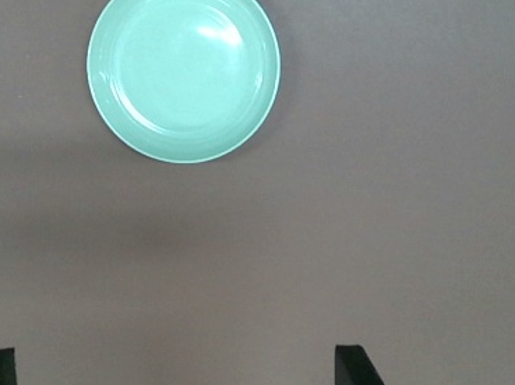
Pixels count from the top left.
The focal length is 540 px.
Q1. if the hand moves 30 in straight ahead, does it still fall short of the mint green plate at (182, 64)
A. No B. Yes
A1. A

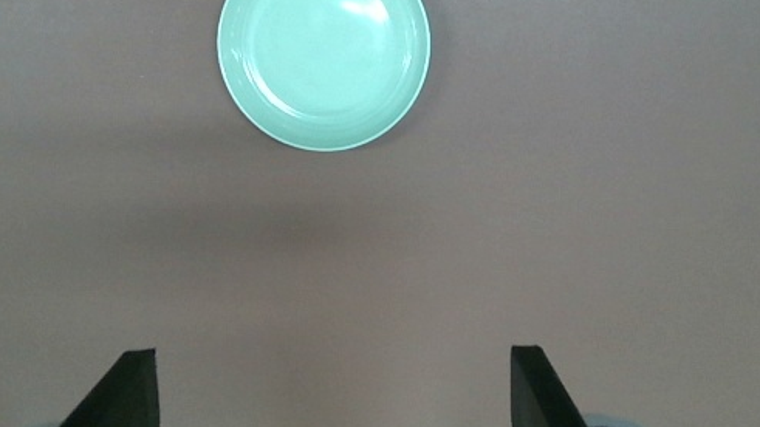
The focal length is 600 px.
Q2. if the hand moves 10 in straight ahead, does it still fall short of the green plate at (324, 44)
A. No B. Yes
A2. B

